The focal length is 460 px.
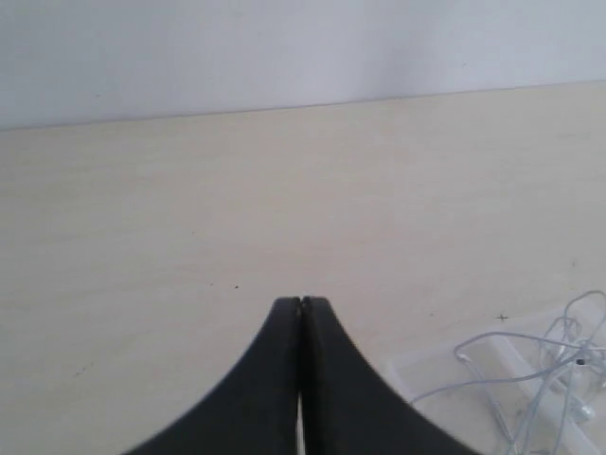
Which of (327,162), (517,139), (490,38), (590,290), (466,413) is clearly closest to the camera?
(466,413)

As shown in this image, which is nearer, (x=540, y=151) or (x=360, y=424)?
(x=360, y=424)

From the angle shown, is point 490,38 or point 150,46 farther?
point 490,38

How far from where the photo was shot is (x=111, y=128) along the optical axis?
1.960ft

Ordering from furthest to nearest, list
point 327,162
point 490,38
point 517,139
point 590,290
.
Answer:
point 490,38 > point 517,139 > point 327,162 > point 590,290

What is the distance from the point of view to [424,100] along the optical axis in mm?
700

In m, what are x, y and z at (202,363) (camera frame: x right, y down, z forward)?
(-0.072, 0.114, 0.341)

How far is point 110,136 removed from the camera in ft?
1.912

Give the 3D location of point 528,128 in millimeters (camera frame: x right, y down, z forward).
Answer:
(312, -107, 645)

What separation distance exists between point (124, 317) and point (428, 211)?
310 mm

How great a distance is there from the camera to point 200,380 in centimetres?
33.0

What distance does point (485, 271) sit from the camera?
42.6 cm

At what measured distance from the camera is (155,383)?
32.7 centimetres

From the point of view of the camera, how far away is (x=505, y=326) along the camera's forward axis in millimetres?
379

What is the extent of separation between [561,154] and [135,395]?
1.827 ft

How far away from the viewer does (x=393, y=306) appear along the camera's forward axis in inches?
15.32

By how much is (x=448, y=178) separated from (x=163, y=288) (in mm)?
338

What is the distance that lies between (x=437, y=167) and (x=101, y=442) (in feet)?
1.436

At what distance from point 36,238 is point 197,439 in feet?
1.447

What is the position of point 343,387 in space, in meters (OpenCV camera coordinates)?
(0.007, 0.029, 0.076)

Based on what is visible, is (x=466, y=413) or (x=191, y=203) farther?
(x=191, y=203)

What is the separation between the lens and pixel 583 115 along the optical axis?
68.3 centimetres

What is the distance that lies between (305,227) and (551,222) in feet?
0.841
